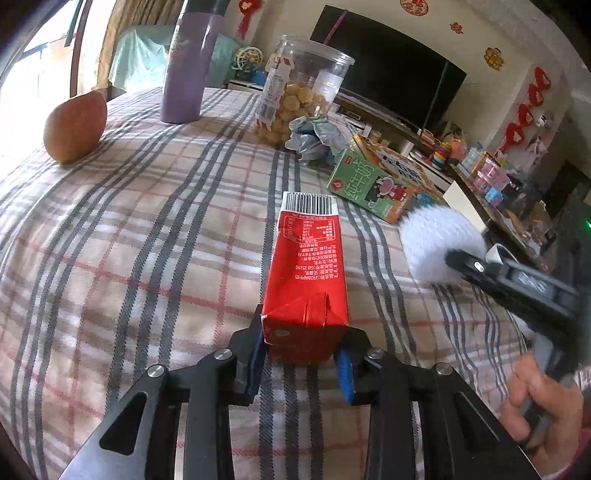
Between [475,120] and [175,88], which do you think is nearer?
[175,88]

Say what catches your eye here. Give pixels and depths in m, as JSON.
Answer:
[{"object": "red drink carton", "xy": [307, 273], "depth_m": 0.090}, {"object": "checked tabletop", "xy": [147, 229], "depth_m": 0.129}]

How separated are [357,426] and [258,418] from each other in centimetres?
5.5

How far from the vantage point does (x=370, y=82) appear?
1.376 metres

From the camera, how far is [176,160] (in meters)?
0.200

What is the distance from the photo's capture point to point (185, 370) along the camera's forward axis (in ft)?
0.217

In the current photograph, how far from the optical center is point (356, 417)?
95mm

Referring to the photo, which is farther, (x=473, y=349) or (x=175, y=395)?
(x=473, y=349)

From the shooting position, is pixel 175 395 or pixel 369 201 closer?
pixel 175 395

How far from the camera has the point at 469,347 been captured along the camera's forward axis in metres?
0.150

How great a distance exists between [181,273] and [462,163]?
5.507 ft

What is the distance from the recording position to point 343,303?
80 mm

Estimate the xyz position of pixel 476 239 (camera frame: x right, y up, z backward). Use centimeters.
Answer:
(15.2, 0.3, -15.0)

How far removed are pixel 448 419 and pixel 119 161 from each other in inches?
11.54

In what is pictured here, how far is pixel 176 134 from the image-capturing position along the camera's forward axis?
234 mm

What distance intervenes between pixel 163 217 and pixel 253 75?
1.917 metres

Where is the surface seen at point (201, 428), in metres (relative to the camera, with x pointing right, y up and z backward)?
(-0.025, -0.048, -0.040)

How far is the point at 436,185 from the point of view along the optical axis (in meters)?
1.501
